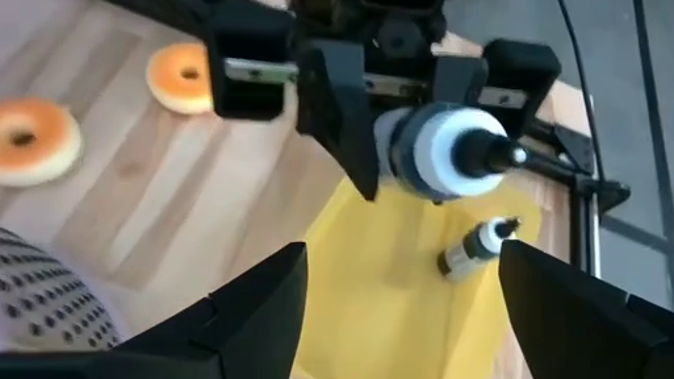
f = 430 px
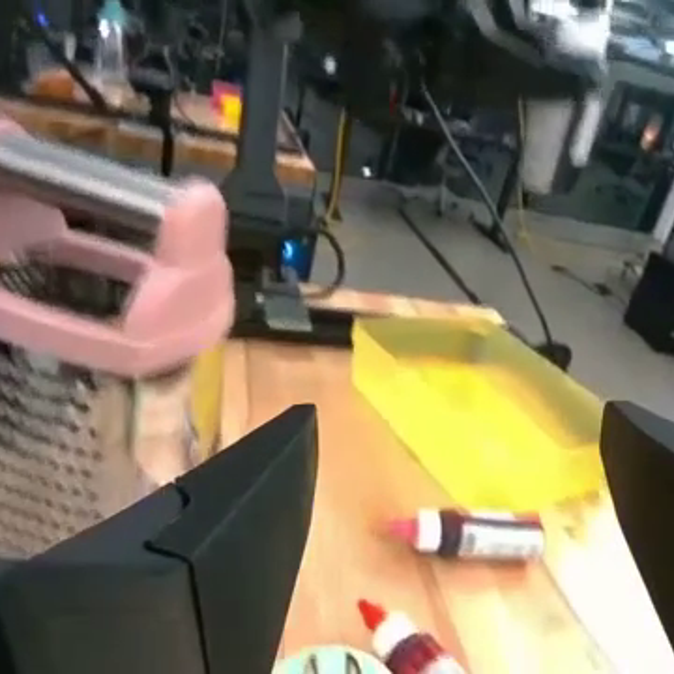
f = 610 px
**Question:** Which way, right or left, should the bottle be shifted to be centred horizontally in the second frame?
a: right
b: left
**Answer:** b: left

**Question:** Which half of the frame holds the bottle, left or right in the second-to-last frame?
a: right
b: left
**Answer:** a: right

